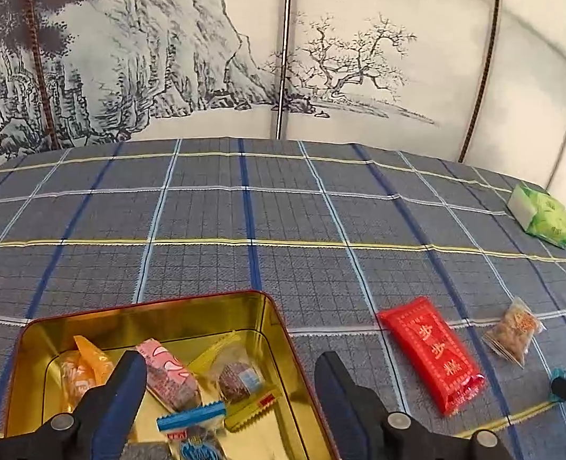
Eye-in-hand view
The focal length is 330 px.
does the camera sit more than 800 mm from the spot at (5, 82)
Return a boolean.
false
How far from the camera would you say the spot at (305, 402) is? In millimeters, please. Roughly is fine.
around 166 mm
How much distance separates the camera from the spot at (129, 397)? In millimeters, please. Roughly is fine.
around 82 mm
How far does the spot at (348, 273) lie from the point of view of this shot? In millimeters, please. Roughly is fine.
around 316 mm
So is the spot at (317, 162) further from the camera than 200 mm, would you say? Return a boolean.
true
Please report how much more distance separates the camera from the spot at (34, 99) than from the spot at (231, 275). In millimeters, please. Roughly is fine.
around 199 mm
